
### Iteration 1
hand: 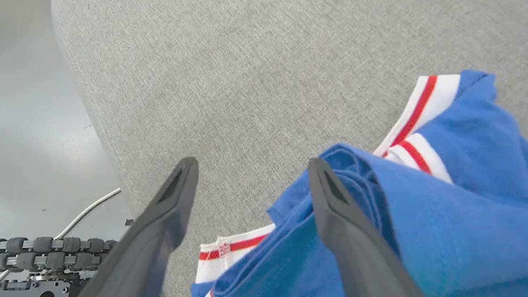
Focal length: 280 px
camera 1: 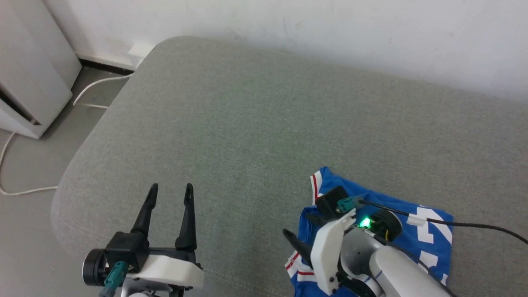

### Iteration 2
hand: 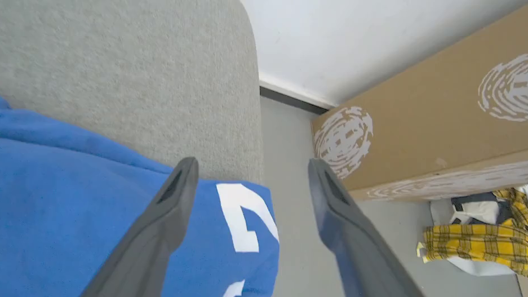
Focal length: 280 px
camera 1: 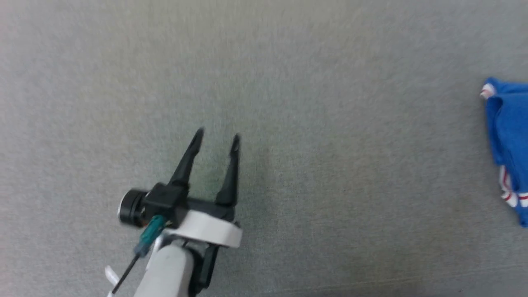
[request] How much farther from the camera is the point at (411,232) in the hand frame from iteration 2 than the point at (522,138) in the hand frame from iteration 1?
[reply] 85.5 cm.
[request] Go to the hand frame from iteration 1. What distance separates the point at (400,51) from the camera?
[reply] 17.6 cm.
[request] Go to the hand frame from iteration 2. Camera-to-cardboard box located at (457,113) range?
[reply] 52.2 cm.
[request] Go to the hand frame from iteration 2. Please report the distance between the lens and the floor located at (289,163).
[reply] 78.5 cm.
